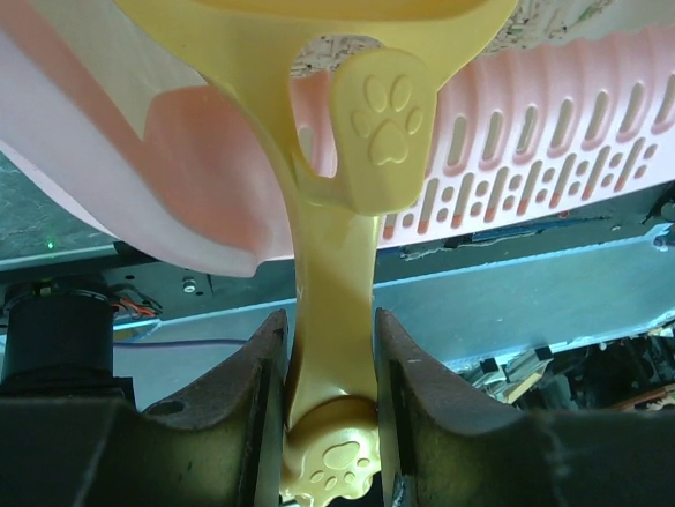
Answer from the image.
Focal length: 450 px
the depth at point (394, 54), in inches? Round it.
It's 3 inches away.
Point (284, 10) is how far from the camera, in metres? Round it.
Looks like 0.08 metres.
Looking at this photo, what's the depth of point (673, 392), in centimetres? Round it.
Roughly 286 centimetres.
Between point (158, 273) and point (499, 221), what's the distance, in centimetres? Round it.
The distance is about 24 centimetres.
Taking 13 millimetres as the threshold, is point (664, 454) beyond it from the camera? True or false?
True
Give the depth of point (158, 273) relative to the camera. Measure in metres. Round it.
The camera is 0.32 metres from point (158, 273).
